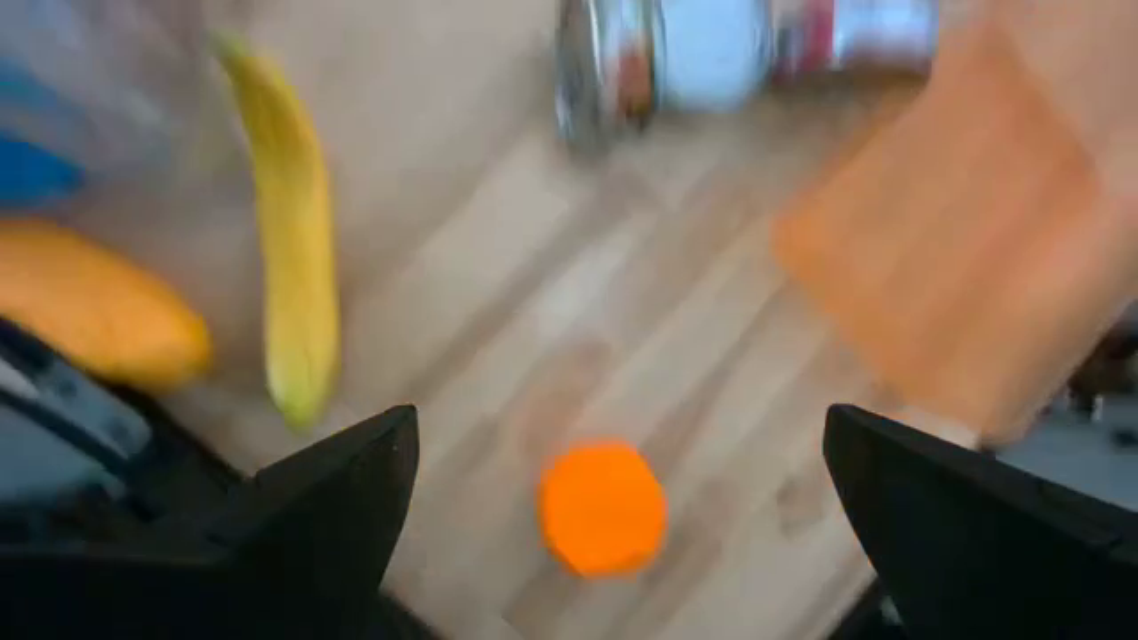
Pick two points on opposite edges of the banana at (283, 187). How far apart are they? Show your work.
Real size ≈ 16.7 cm
Opposite edges: (264, 61), (318, 416)
Size in the image = √((318 − 264)² + (416 − 61)²) = 359 px
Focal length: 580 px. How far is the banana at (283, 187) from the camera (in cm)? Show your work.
Distance = focal length × real size / size in the image = 580 × 16.7 / 359 = 27.0 cm
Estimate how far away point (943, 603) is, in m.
0.078
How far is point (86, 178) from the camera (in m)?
0.297
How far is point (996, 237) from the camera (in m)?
0.403
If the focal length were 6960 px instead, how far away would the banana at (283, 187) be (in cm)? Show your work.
Distance = focal length × real size / size in the image = 6960 × 16.7 / 359 = 323.8 cm
